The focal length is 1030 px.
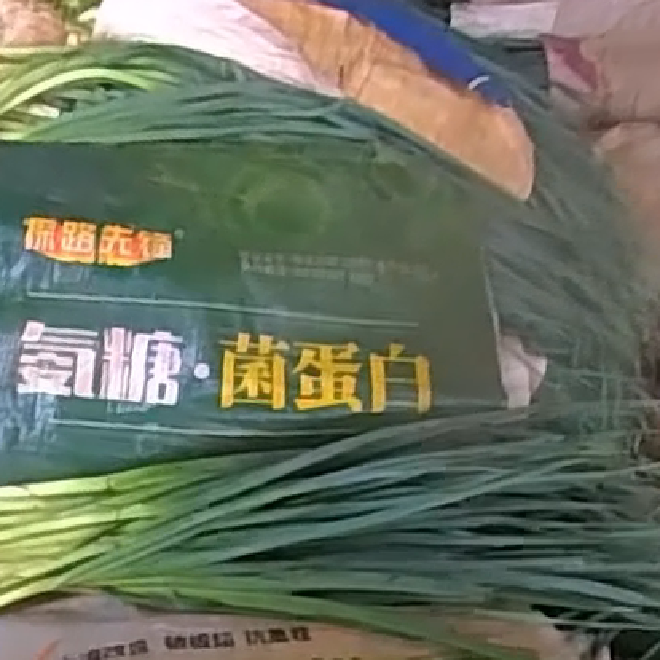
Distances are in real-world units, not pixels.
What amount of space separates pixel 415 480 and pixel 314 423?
10.8 cm

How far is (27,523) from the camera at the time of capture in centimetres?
90.5

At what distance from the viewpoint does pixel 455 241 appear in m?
1.090

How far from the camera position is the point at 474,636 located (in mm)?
868

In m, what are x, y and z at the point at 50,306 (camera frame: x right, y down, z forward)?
(-0.258, -0.022, 0.939)

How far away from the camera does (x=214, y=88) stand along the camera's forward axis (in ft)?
3.676

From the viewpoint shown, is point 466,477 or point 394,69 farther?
point 394,69

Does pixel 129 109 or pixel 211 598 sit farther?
pixel 129 109

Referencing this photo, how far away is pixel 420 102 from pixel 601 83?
1460mm

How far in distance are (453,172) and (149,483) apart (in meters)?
0.505

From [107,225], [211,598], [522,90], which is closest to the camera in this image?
[211,598]

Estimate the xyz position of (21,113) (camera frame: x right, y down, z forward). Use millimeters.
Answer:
(-326, -229, 1078)

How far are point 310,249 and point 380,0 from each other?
439 mm

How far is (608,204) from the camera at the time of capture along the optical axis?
1.391 metres

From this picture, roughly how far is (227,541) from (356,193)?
402 mm

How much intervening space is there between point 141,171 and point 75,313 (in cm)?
17.9

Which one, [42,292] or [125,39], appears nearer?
[42,292]

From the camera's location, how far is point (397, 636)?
0.858 meters

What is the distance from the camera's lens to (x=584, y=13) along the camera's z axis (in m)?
2.556

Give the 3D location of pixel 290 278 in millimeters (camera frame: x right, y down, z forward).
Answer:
(-39, -51, 1023)

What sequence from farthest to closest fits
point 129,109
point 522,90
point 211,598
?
point 522,90
point 129,109
point 211,598

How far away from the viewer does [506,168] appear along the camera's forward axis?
1227 millimetres

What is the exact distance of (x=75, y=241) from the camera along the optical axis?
94.4cm
